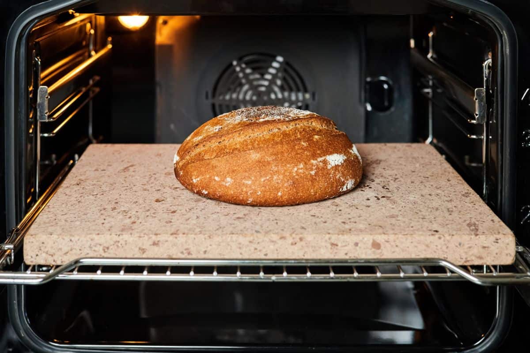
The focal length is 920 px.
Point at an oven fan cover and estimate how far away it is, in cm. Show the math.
Position in the image: (259, 84)
Endpoints: (214, 86), (305, 83)
Apparent size = √((305 − 214)² + (86 − 83)²) = 91 px
Actual size ≈ 14.5 cm
Depth = focal length × actual size / apparent size = 920 × 14.5 / 91 = 146.6 cm
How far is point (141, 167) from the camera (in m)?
1.26
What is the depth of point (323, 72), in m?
1.45
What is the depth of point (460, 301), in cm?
124.9
